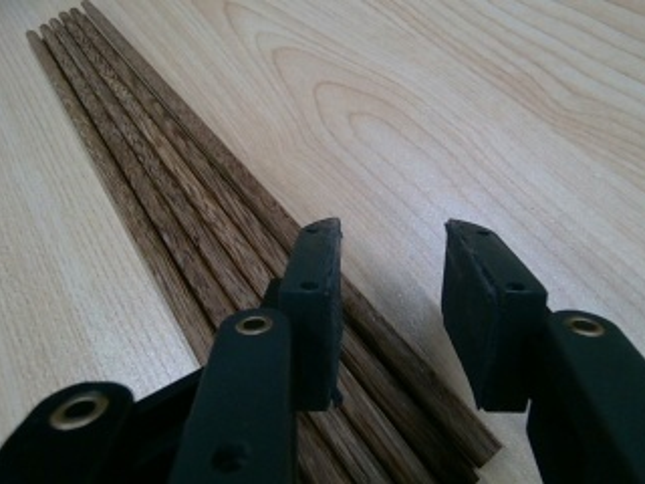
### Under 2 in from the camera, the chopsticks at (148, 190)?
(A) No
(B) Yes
A

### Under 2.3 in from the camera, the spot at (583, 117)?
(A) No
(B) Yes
A

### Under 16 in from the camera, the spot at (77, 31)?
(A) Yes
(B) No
A

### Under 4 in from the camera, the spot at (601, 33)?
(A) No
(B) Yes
A

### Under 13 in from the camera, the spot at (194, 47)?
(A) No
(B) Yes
B

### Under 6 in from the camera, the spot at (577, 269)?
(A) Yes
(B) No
A

